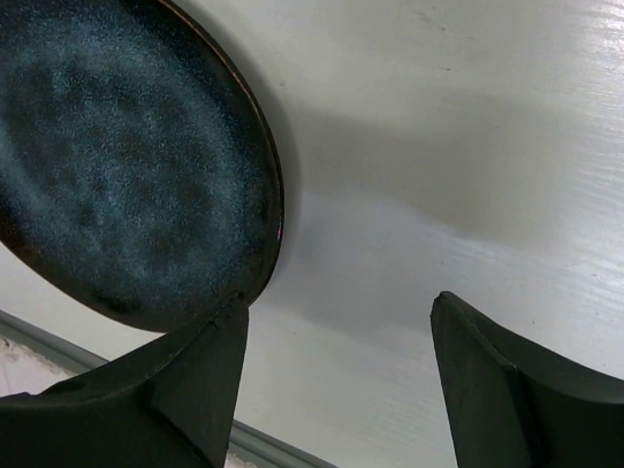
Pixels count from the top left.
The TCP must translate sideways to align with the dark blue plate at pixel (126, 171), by 4 in left.
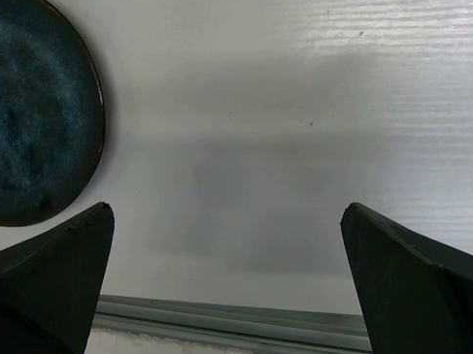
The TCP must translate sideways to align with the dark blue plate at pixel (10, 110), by 6 in left.
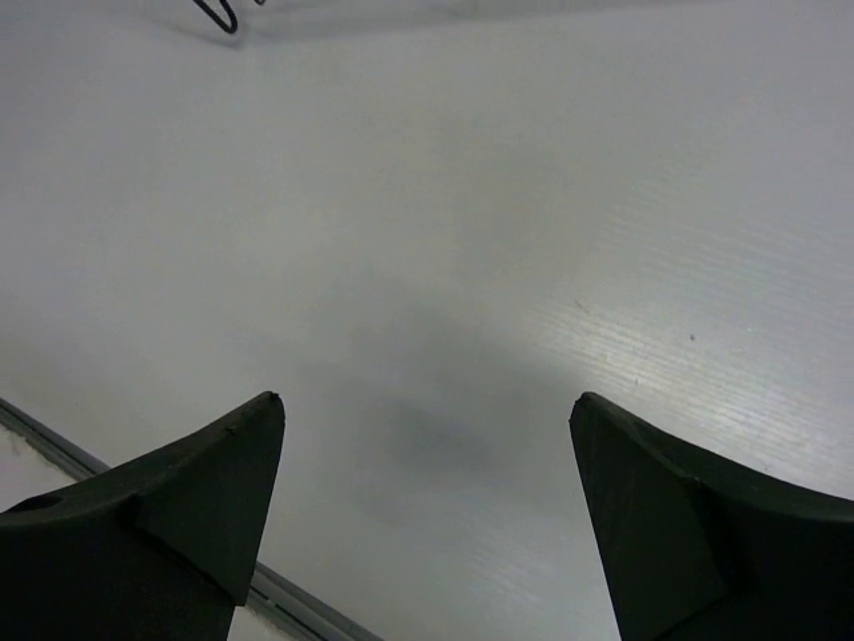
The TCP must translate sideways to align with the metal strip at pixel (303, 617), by 3 in left.
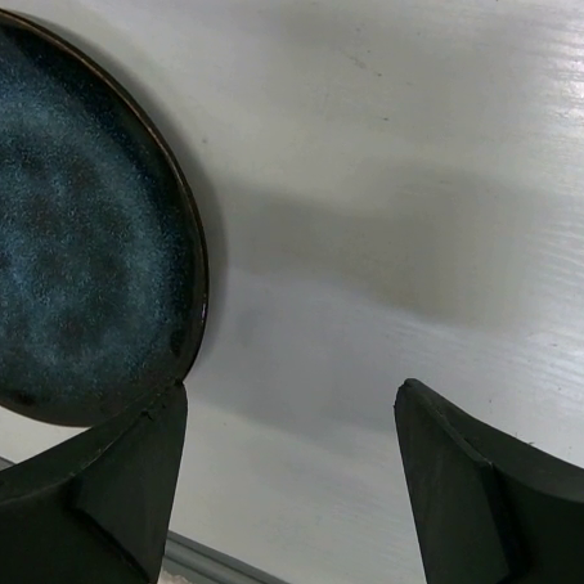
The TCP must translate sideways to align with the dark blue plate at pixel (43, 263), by 4 in left.
